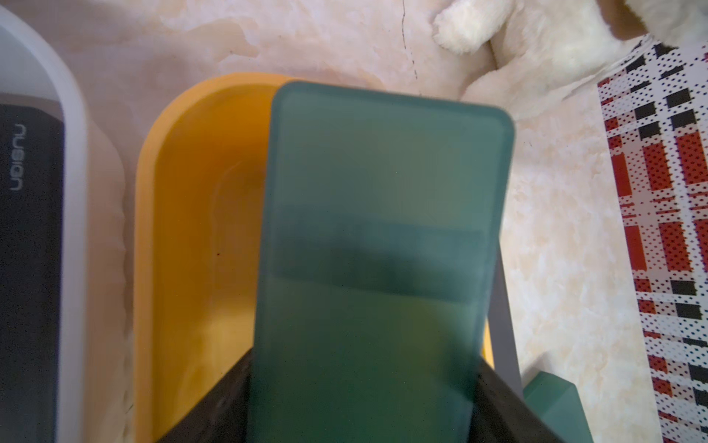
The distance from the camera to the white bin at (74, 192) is 8.1cm.
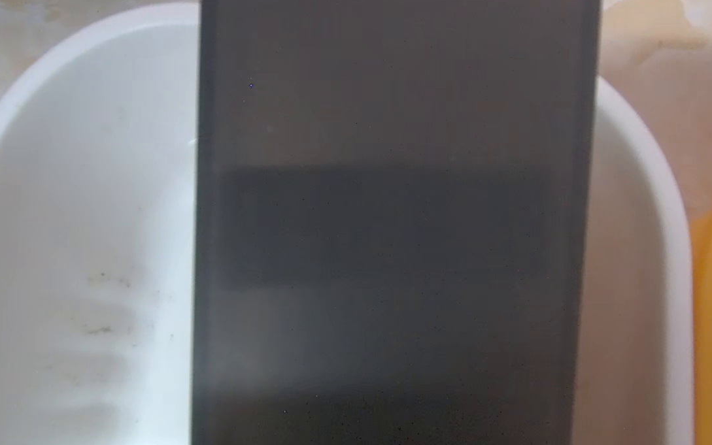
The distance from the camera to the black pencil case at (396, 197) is 7.7cm.
